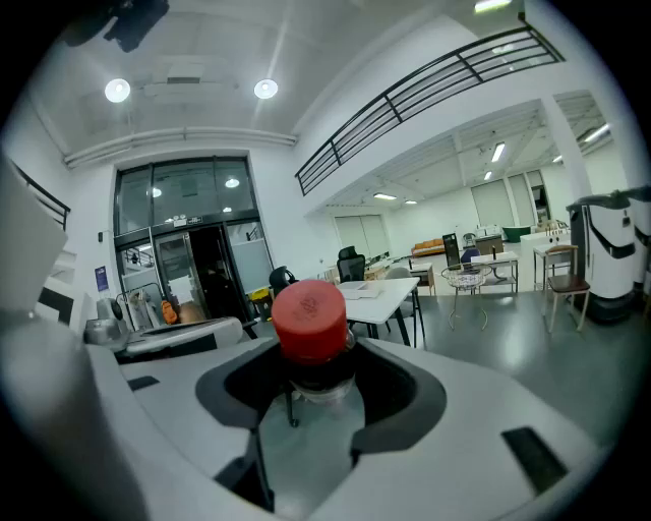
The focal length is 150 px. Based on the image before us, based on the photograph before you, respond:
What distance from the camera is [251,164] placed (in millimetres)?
3352

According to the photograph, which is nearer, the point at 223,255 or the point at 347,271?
the point at 347,271

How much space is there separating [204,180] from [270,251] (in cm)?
243.8

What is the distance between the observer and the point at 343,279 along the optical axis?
7.405 feet

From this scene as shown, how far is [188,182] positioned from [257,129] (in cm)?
219.8

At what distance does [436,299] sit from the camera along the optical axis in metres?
2.02

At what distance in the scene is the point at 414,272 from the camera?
7.633 feet

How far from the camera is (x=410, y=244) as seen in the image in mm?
6621

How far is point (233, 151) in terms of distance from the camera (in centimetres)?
310.4

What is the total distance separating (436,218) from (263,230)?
654.9 centimetres

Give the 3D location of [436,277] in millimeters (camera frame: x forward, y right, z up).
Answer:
(3508, 3024, -355)

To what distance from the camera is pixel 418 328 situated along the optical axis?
158.4 centimetres

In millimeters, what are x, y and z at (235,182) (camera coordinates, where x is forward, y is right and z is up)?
(3371, -2233, 2089)

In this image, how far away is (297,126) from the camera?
132.47 inches

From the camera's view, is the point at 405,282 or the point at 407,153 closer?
the point at 405,282

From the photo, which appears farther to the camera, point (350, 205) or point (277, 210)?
point (350, 205)

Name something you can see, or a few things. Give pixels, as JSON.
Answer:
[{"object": "red cap", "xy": [308, 320]}]

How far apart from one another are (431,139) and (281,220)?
136.29 inches
